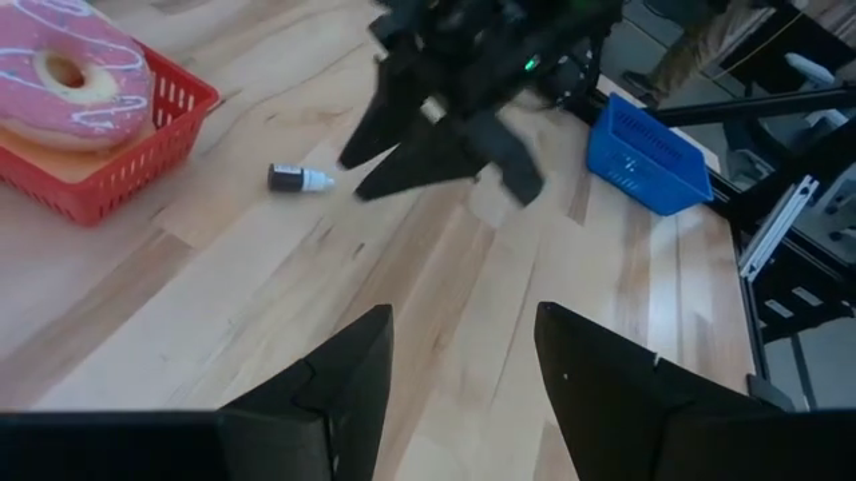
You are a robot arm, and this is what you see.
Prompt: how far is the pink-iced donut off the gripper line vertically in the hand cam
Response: up 6.2 cm

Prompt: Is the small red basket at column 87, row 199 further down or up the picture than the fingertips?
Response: up

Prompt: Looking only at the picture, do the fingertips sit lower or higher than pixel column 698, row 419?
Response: higher

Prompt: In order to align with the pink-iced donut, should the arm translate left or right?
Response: left

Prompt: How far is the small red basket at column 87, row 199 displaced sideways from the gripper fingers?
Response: left 19.7 cm

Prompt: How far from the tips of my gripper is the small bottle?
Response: 25.2 cm

